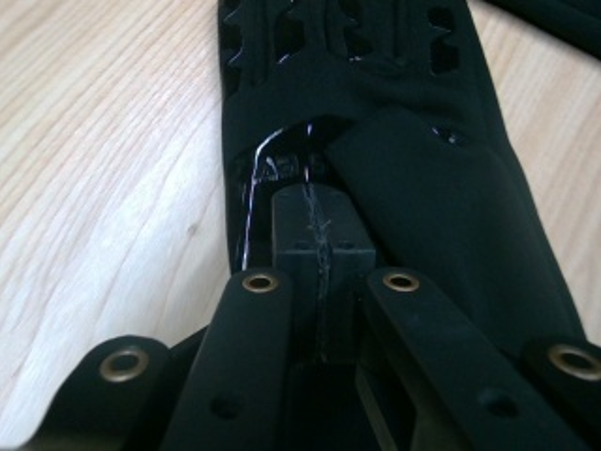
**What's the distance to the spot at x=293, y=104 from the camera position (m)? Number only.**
0.126

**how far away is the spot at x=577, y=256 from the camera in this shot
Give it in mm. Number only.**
141

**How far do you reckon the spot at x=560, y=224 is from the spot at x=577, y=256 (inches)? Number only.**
0.5

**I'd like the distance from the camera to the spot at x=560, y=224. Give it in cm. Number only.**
14.5

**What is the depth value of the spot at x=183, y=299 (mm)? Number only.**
121

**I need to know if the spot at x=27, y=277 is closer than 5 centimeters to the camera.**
no

